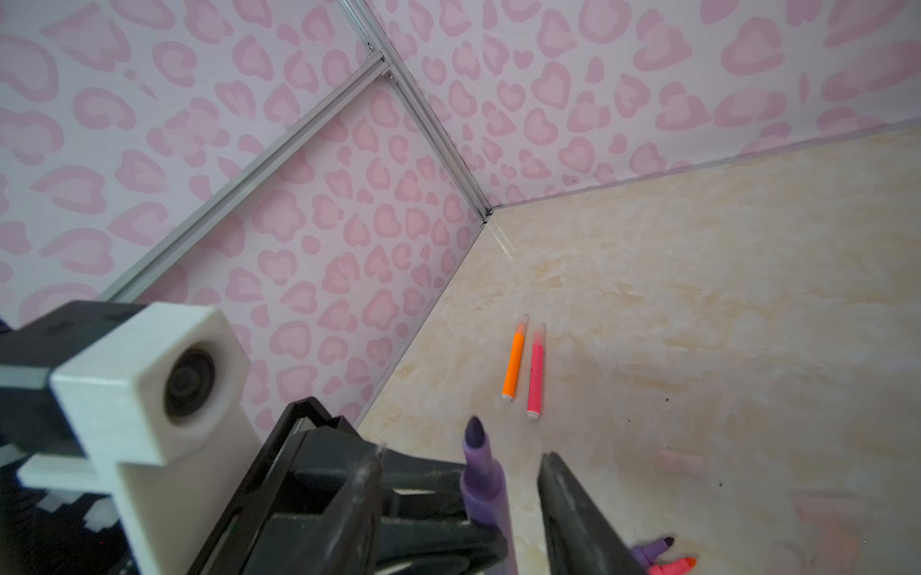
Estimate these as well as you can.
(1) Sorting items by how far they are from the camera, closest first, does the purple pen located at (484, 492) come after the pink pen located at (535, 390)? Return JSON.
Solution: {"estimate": "no"}
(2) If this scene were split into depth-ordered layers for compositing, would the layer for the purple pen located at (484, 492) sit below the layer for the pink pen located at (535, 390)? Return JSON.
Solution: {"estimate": "no"}
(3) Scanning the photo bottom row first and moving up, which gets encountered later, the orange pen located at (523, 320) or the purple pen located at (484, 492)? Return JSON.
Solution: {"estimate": "the orange pen"}
